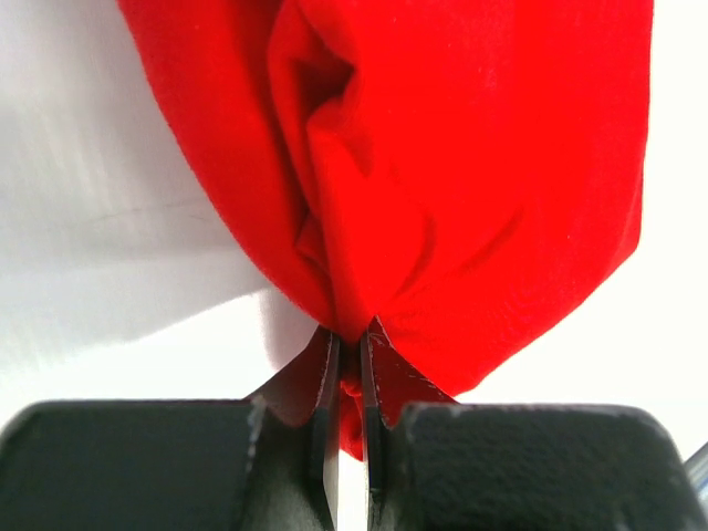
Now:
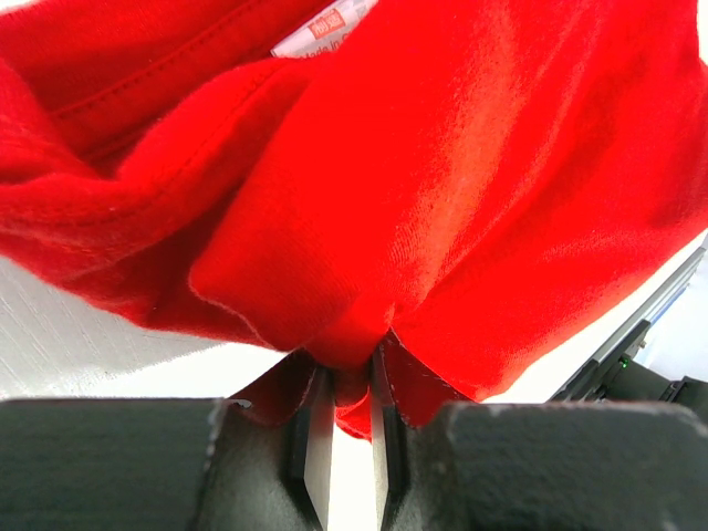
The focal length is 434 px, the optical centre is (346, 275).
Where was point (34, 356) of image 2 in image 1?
out of view
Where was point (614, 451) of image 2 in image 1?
on the gripper
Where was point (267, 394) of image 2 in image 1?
on the gripper
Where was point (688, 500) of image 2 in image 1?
on the gripper
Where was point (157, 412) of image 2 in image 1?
on the gripper
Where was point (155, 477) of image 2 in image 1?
on the gripper
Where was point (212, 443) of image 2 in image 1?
on the gripper
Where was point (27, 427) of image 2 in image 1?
on the gripper
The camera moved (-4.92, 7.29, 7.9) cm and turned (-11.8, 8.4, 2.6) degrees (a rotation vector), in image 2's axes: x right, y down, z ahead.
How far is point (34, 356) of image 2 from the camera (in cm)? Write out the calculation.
Same point in image 1: out of view, so can't triangulate
Depth by eye ≈ 10.1 cm
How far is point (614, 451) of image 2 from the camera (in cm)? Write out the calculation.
Same point in image 1: it moves with the camera, so can't triangulate
Depth by eye ≈ 3.0 cm
